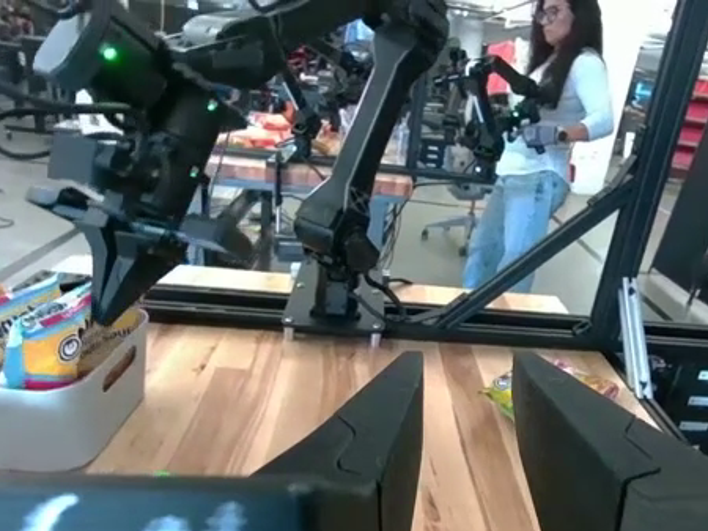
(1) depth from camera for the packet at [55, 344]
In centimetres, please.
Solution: 36.1
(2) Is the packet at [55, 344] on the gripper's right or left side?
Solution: left
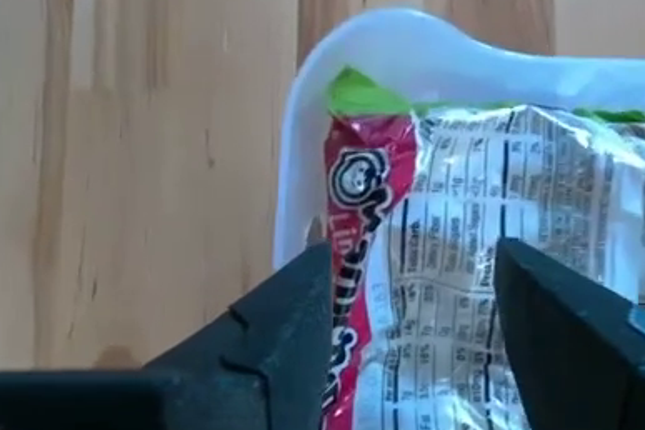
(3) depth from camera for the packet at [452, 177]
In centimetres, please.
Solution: 12.8
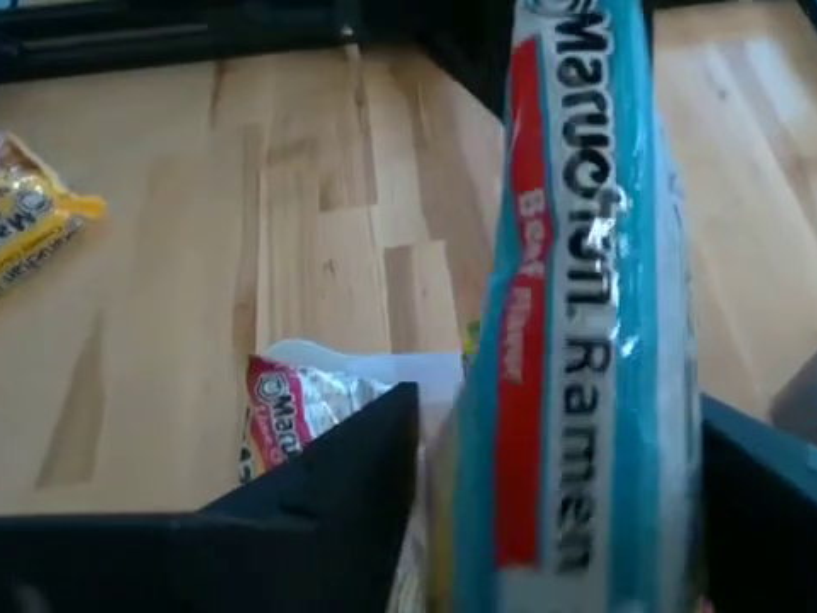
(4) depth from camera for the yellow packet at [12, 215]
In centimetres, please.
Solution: 36.8
